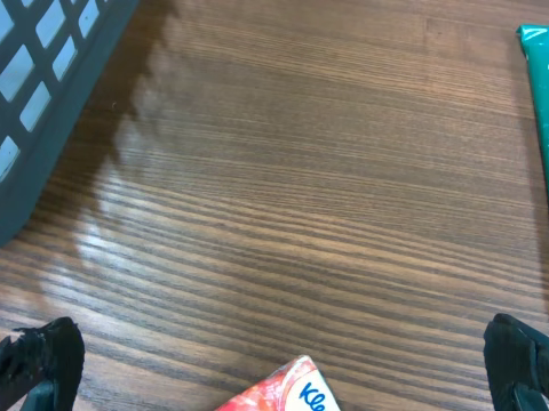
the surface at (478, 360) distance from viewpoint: 19.6 cm
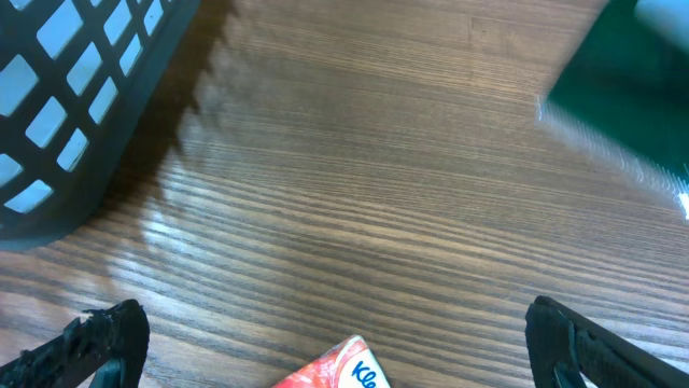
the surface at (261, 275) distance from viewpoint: 20.6 cm
